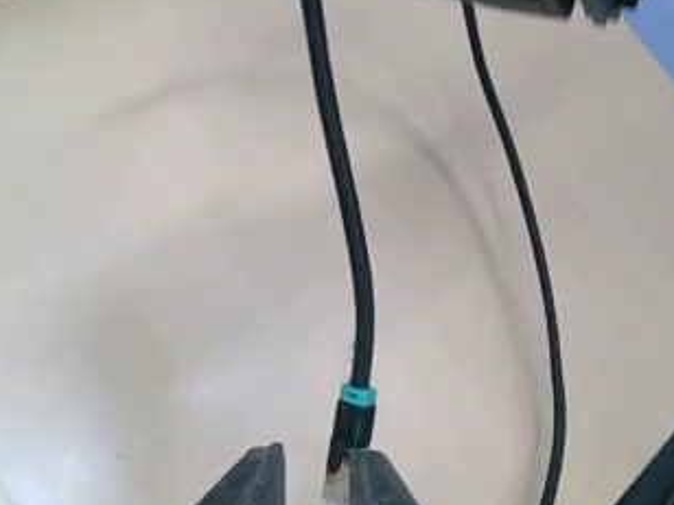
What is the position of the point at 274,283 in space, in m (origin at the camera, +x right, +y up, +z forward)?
(-0.031, -0.016, 0.435)

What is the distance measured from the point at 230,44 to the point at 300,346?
0.609ft

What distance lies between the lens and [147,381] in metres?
0.378

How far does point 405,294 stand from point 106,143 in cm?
17.3

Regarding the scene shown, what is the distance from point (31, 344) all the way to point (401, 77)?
29.5cm

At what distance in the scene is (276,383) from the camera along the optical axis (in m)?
0.406

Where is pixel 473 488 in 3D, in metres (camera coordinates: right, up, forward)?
(0.070, -0.121, 0.425)

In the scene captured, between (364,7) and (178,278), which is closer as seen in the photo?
(178,278)

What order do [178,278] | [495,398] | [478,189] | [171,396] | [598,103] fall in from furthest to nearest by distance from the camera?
[598,103] → [478,189] → [495,398] → [178,278] → [171,396]

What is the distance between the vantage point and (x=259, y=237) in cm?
44.5

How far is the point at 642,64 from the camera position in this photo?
2.265 feet

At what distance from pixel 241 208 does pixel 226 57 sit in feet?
0.323

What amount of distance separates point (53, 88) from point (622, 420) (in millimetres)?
361

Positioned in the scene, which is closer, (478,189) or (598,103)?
(478,189)

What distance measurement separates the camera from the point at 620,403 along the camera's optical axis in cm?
50.1

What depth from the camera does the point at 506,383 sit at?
46.9 cm

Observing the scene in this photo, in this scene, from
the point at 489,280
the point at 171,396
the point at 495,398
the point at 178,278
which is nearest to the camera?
the point at 171,396

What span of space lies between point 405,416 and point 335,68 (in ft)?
0.721

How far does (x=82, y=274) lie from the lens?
39.1cm

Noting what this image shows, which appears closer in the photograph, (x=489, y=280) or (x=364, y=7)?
(x=489, y=280)

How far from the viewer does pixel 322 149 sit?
49.4 centimetres

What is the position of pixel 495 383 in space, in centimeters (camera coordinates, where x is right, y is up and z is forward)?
(8.7, -7.3, 46.6)

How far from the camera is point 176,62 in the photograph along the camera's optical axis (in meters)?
0.478
